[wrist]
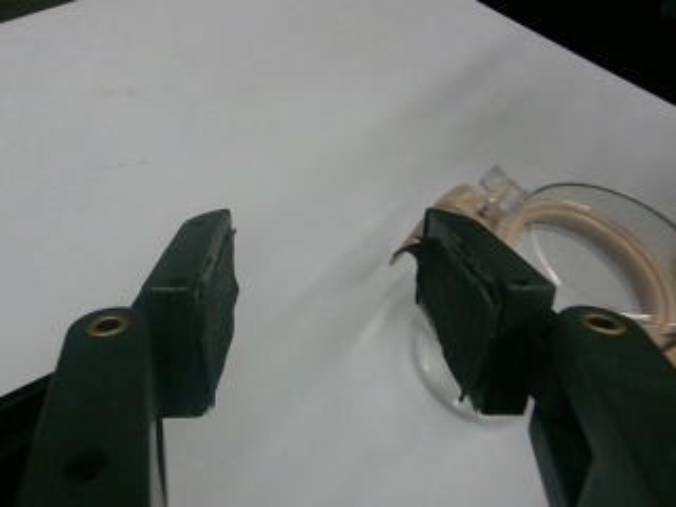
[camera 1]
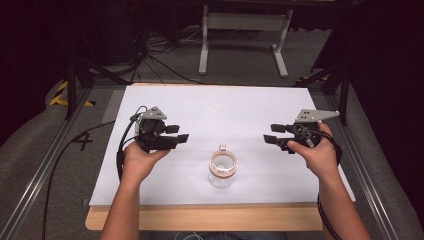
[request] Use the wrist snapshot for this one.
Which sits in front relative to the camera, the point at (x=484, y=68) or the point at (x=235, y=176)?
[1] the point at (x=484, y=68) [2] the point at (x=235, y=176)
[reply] [2]
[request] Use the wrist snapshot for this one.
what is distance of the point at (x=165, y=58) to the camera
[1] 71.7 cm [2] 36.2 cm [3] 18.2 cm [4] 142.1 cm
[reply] [2]
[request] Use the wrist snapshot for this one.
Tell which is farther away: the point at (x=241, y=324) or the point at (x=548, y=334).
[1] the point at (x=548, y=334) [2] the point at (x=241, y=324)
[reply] [2]
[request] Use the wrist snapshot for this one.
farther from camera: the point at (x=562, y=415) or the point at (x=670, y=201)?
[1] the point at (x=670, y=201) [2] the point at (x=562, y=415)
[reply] [1]
